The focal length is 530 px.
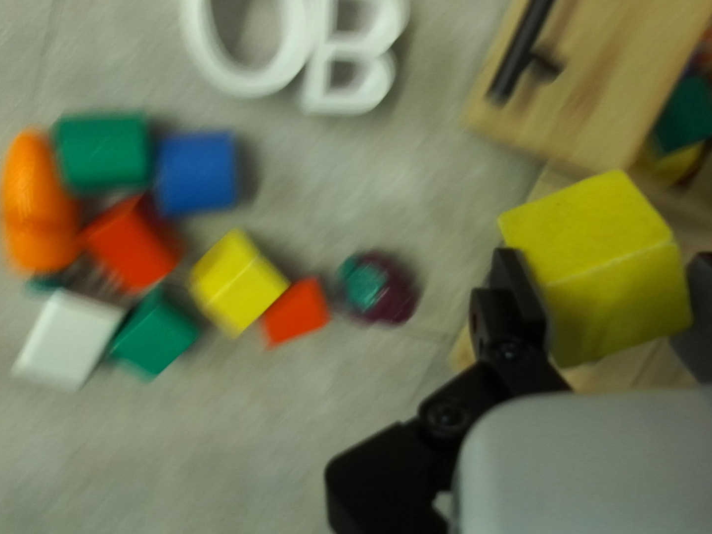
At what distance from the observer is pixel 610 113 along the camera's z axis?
230 millimetres

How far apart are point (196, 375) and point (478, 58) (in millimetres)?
289

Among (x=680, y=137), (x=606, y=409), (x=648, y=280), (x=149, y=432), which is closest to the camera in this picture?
(x=606, y=409)

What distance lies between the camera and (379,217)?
0.369 meters

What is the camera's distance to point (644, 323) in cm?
14.9

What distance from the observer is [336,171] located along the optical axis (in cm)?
34.6

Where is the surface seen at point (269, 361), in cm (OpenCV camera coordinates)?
(-6.3, 6.9, 39.1)

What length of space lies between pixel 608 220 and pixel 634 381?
16.7 cm

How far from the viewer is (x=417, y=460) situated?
0.097 meters

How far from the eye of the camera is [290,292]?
34.1 centimetres

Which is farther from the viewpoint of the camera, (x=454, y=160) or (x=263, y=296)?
(x=454, y=160)

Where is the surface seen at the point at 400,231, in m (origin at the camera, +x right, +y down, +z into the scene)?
(0.032, -0.025, 0.378)

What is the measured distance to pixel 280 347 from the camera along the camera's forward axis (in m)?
0.388

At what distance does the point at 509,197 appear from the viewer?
393mm

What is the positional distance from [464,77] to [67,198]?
246 millimetres

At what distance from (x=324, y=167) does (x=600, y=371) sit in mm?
207

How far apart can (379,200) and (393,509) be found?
288mm

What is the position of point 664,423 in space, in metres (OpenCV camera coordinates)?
(0.044, 0.023, 0.074)

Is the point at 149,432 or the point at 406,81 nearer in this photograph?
the point at 406,81

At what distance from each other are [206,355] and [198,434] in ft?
0.225

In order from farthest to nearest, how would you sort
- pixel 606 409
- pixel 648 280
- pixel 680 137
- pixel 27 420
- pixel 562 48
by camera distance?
pixel 27 420 → pixel 680 137 → pixel 562 48 → pixel 648 280 → pixel 606 409

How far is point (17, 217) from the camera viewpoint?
0.273 m

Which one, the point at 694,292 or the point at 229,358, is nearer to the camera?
the point at 694,292
